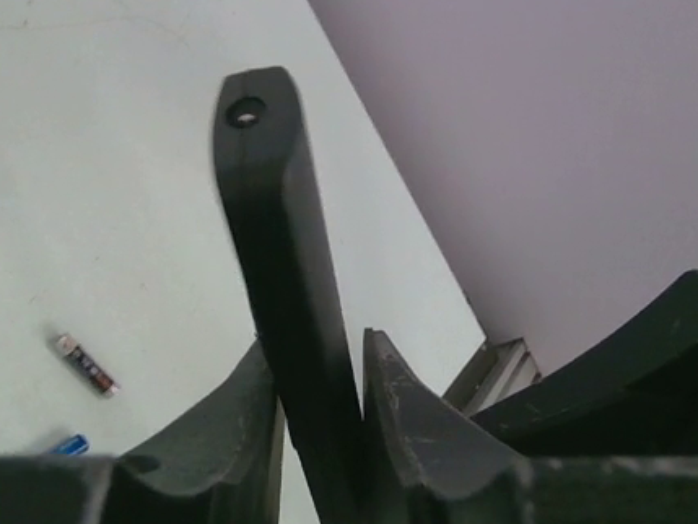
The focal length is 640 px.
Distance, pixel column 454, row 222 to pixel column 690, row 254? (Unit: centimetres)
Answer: They're about 25.2 centimetres apart.
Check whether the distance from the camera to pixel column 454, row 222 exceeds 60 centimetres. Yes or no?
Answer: yes
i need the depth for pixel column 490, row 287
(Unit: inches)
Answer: 30.4 inches, roughly.
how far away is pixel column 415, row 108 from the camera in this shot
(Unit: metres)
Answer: About 0.743 metres.
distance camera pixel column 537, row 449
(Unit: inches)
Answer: It's roughly 7.2 inches from the lens.
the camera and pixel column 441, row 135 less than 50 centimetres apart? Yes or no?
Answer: no
